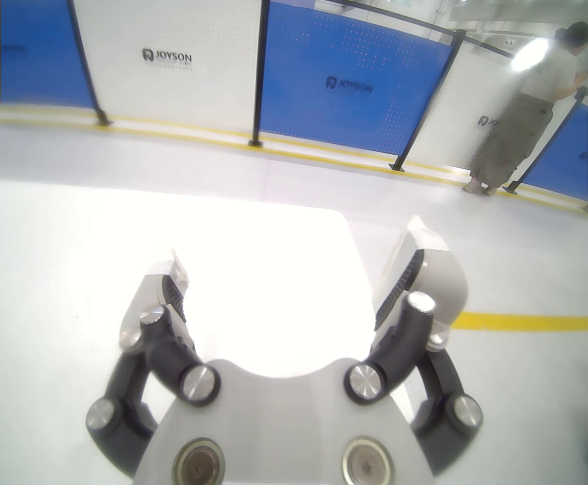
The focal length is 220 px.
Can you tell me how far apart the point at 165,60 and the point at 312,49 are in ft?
3.96

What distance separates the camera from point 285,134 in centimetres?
215.1

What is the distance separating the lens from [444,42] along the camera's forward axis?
1.66m

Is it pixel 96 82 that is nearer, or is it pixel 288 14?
pixel 288 14

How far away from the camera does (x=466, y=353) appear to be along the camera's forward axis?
43.42 inches

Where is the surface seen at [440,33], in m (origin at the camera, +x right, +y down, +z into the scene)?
(1.220, -1.592, 1.624)

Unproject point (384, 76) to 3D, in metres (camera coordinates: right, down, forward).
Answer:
(0.811, -1.312, 1.810)

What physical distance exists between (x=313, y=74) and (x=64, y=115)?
2.45 m

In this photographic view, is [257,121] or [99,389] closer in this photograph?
[99,389]

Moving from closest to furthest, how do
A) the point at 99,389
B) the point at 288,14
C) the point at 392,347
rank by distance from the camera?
the point at 392,347 < the point at 99,389 < the point at 288,14

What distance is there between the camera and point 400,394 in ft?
0.79

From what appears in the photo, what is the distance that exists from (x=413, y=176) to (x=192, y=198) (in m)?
2.49

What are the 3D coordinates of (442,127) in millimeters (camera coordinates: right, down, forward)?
(1529, -1039, 2118)

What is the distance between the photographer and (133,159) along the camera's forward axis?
1.74 meters

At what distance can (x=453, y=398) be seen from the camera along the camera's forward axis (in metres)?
0.06

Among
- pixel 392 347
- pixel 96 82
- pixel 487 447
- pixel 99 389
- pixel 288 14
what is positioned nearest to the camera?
pixel 392 347

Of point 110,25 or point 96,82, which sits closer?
point 110,25

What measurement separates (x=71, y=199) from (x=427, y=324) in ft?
1.82

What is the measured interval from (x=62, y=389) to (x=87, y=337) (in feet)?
0.18

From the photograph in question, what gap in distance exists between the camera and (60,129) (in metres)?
1.92

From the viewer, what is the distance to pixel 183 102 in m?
1.97

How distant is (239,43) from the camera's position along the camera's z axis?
5.470 ft

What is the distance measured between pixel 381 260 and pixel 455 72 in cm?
182.6
